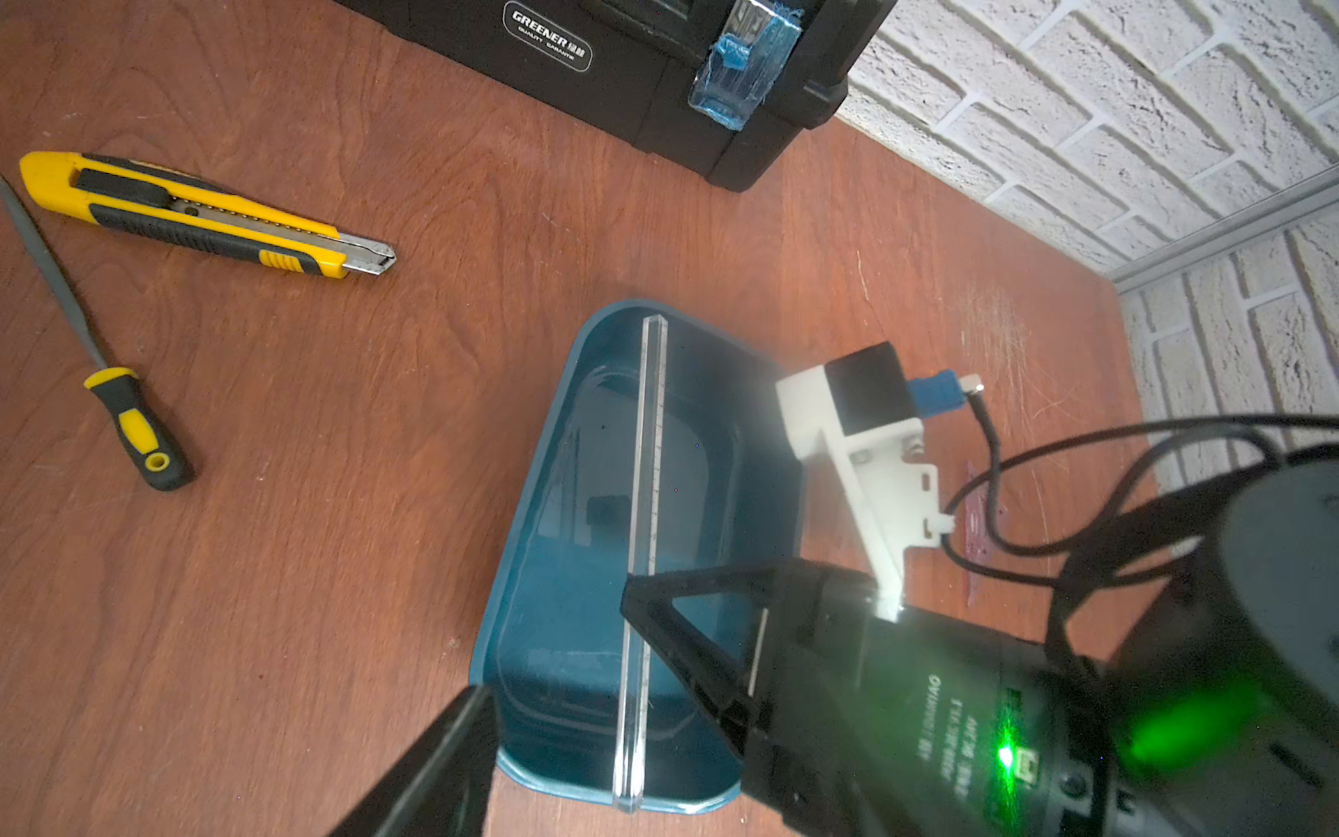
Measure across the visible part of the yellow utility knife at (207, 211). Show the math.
Actual size ≈ 3.5 cm
Edge pixels: (198, 249), (214, 184)
Size in pixels = √((214 − 198)² + (249 − 184)²) = 67 px
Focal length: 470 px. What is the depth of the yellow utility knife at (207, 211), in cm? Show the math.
Distance = focal length × actual size ÷ size in pixels = 470 × 3.5 ÷ 67 = 24.6 cm
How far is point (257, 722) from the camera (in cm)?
22.5
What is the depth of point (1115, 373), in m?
0.633
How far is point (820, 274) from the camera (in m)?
0.453
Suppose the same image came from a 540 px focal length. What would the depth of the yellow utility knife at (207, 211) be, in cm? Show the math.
Distance = focal length × actual size ÷ size in pixels = 540 × 3.5 ÷ 67 = 28.2 cm
